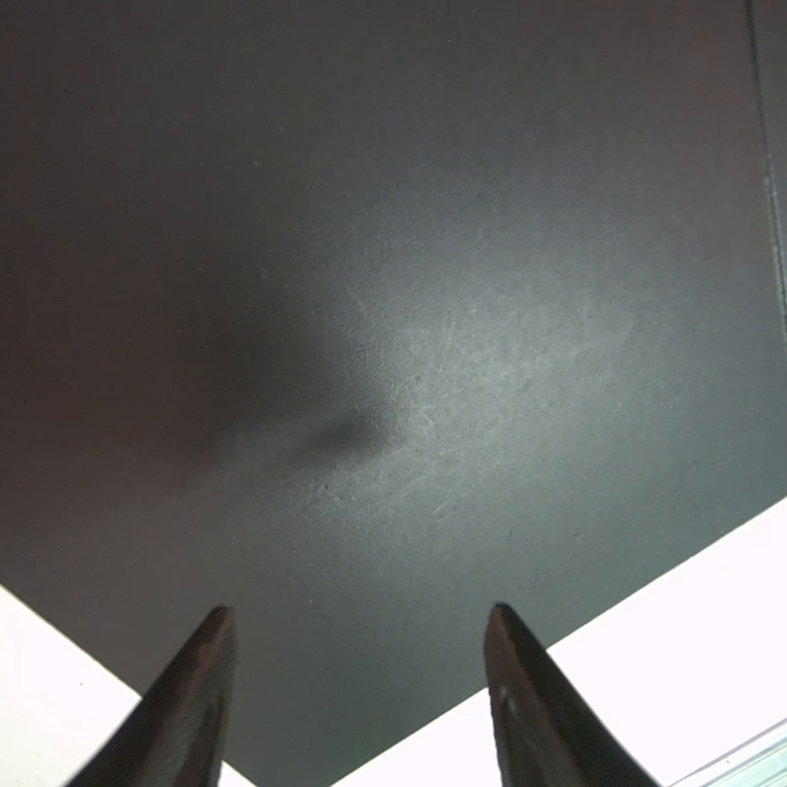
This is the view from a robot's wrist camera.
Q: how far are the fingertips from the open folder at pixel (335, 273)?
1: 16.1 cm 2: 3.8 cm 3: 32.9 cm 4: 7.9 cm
4
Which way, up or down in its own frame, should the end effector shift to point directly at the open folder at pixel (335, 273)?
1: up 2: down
1
